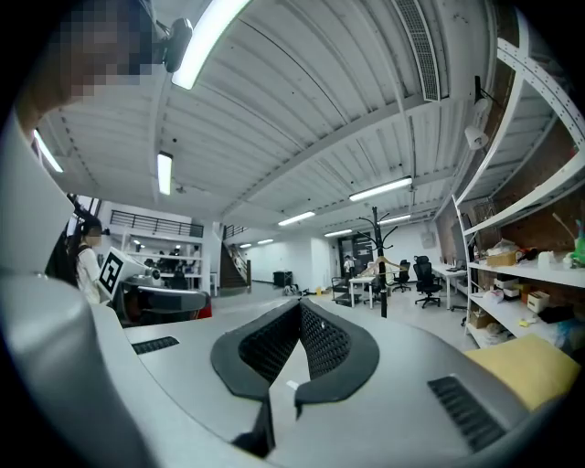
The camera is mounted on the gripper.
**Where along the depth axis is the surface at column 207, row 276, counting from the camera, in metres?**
3.319

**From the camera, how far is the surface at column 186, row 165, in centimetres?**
190.4

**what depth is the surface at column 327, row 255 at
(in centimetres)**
594.2

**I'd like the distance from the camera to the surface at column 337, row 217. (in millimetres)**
5010

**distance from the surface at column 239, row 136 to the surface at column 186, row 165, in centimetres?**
122.1

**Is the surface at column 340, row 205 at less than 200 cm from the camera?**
no

